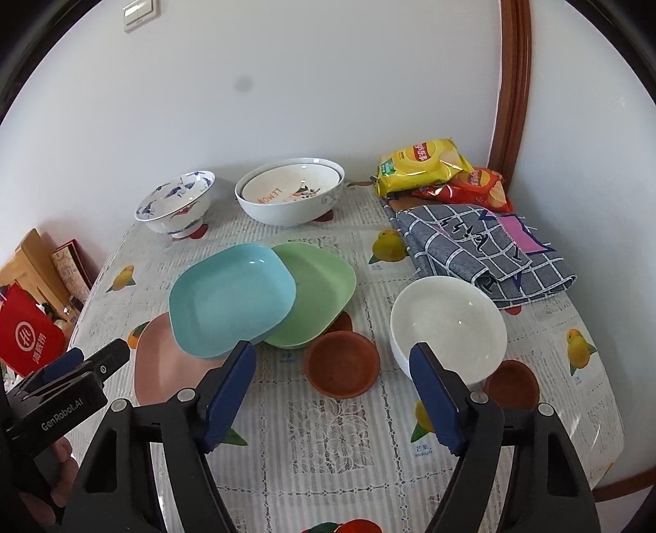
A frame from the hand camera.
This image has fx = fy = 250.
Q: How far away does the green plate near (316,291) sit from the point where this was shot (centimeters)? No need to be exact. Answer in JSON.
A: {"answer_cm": 32}
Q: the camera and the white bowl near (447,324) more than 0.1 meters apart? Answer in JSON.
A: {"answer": true}
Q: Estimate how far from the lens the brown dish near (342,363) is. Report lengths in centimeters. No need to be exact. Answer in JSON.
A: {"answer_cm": 25}
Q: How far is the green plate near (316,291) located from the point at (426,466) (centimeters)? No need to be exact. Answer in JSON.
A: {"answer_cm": 24}
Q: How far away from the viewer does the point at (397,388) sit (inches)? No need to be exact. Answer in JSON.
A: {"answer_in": 9}
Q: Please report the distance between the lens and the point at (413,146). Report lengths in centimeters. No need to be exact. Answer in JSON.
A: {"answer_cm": 43}
